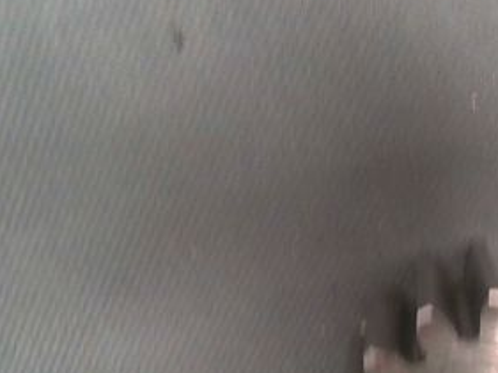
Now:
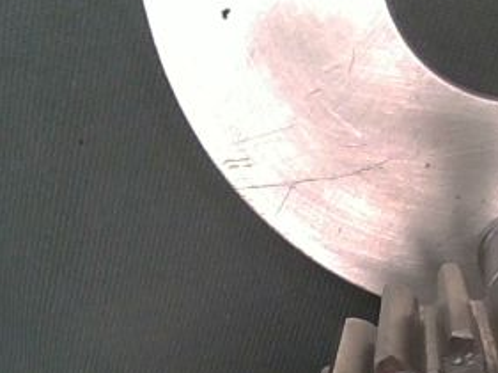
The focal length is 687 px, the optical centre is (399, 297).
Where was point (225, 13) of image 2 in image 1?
out of view
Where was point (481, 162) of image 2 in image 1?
out of view
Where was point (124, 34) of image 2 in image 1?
out of view
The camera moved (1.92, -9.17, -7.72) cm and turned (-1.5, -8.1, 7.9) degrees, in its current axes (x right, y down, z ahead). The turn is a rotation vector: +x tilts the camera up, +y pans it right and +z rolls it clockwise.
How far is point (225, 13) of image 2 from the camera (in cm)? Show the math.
Match in image 1: out of view, so can't triangulate
Estimated depth ~ 12.5 cm
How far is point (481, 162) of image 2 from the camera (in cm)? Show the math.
Match in image 1: out of view, so can't triangulate
Estimated depth ~ 12.9 cm
